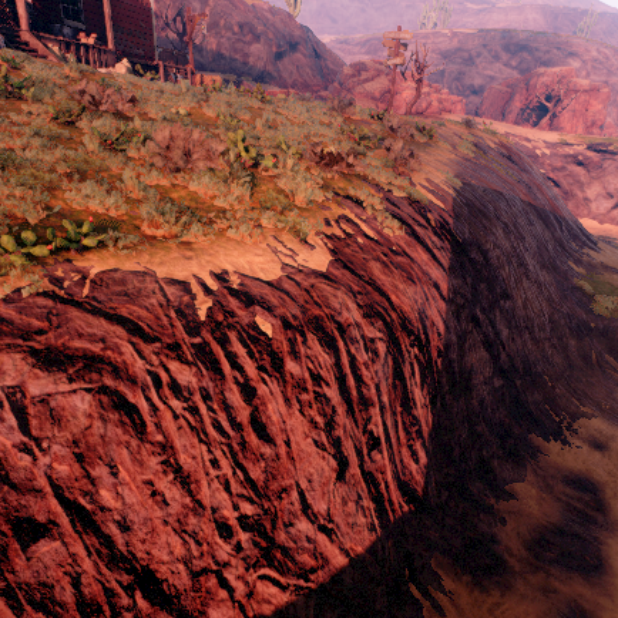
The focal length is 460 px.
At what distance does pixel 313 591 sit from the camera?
525 cm

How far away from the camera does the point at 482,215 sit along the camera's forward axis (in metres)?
12.8

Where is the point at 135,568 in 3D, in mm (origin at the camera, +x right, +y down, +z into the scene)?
(-1743, 2633, 4402)

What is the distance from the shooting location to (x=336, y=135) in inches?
543

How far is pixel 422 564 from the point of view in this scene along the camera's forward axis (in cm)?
657

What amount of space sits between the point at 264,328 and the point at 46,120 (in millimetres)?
6869

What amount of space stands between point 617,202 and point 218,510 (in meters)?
35.1

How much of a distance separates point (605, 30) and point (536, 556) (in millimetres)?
95008

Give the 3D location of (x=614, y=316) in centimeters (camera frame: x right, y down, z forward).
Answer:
(1044, 32, 1505)

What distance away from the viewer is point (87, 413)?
4.57m

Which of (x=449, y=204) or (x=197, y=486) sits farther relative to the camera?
(x=449, y=204)

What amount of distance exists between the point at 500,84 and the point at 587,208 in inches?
916

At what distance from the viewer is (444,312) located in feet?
28.9

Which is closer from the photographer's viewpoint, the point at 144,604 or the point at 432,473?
the point at 144,604

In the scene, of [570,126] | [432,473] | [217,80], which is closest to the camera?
[432,473]

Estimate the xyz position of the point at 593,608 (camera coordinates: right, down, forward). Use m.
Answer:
(4.48, 4.72, 6.39)

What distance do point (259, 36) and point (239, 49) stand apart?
6.62ft

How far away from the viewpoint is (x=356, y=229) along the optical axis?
854 centimetres

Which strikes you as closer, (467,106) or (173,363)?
(173,363)

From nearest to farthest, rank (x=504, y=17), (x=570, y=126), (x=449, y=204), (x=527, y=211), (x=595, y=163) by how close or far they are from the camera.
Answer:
(x=449, y=204) < (x=527, y=211) < (x=595, y=163) < (x=570, y=126) < (x=504, y=17)

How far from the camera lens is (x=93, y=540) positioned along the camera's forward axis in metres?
4.27

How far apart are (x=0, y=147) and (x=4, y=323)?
14.9 feet

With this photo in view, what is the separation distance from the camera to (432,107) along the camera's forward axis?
34486 mm
